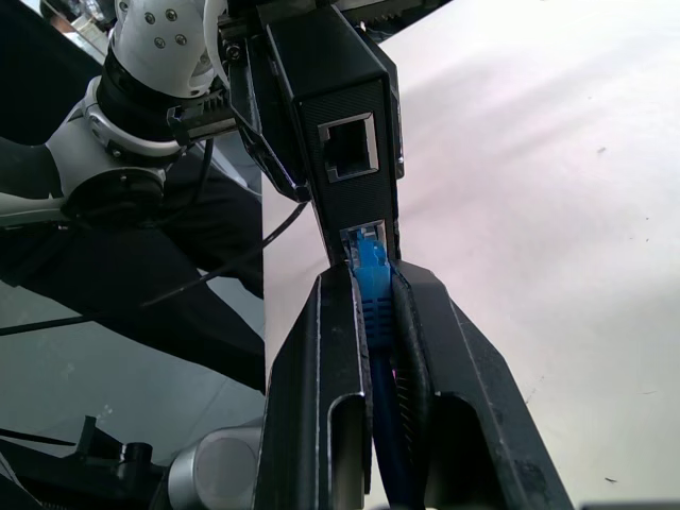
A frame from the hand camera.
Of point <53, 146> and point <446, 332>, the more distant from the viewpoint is point <53, 146>.
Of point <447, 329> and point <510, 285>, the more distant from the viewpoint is point <510, 285>.
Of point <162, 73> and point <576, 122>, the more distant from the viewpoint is point <576, 122>.
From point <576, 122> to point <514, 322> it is 14.7 centimeters.
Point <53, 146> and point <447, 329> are 26.5 centimeters apart.
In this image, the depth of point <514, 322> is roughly 20.6 centimeters.
